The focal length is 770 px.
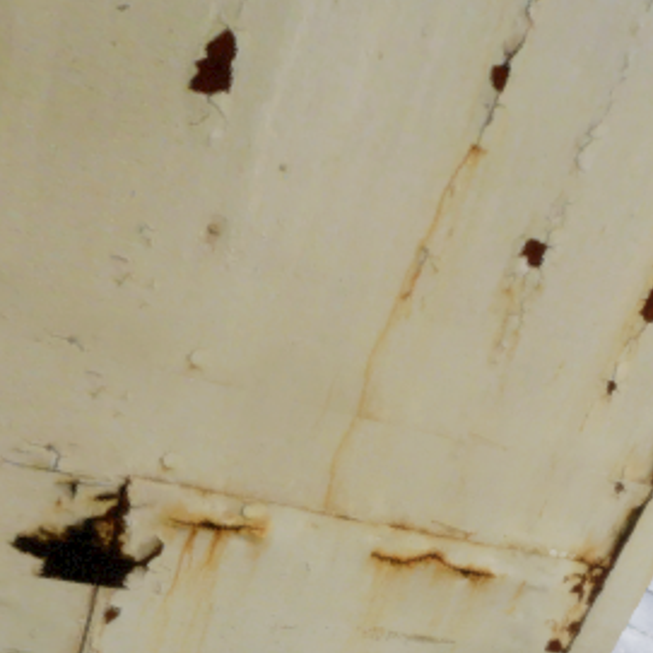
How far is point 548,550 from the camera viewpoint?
1795 millimetres

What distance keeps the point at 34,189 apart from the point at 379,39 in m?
0.64

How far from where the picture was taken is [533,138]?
4.94 ft

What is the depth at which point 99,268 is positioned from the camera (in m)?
1.41

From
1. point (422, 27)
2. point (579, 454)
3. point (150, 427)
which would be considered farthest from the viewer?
point (579, 454)

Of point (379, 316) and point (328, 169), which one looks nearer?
point (328, 169)

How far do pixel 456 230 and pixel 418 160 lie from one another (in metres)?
0.15

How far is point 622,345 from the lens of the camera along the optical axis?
167 cm

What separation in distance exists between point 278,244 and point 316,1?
400 millimetres

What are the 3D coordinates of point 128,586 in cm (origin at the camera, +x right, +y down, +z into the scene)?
(-43, 57, 160)

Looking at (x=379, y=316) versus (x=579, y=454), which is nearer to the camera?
(x=379, y=316)

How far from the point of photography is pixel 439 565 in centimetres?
175

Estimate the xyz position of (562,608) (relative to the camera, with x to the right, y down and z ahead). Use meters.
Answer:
(0.60, 0.72, 1.86)

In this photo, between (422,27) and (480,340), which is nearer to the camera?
(422,27)

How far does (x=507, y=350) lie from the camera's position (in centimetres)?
162

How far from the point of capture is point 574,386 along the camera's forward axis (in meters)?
1.68

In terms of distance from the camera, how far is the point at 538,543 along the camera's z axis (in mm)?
1783

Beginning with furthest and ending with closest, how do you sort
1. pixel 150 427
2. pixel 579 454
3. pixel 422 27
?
pixel 579 454
pixel 150 427
pixel 422 27

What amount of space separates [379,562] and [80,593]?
663 millimetres

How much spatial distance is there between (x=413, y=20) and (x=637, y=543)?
1.29 meters

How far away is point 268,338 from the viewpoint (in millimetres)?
1513

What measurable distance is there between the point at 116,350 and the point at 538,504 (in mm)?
1004

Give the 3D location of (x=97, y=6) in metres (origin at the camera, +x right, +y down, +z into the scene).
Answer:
(-0.36, -0.49, 1.31)
